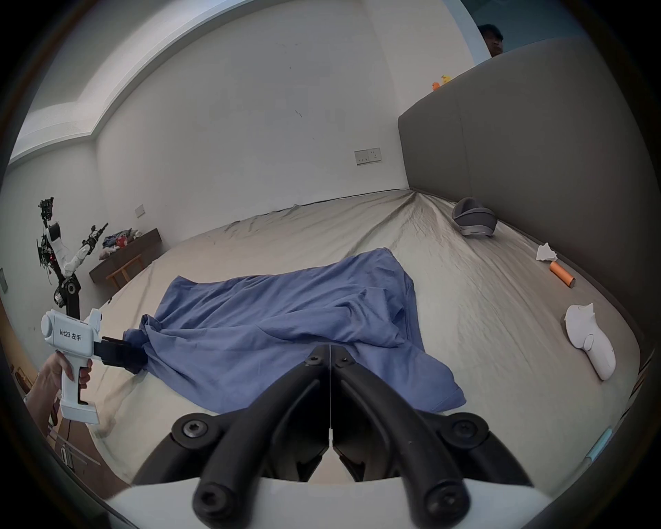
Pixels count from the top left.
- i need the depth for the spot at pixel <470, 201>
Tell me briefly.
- The depth is 47.5cm.
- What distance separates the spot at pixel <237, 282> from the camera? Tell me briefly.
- Close to 44.3cm.
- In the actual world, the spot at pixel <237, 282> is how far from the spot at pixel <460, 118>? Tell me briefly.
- Best guess: 85.5cm.
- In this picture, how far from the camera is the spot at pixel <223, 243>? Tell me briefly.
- Around 90.9cm.
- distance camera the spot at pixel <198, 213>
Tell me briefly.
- Roughly 135.2cm.
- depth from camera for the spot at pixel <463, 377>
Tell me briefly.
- Depth: 15.6cm.
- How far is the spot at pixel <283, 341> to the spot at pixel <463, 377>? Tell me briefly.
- Roughly 22.5cm.
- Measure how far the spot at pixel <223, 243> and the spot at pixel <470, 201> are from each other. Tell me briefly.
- They're about 107.3cm apart.
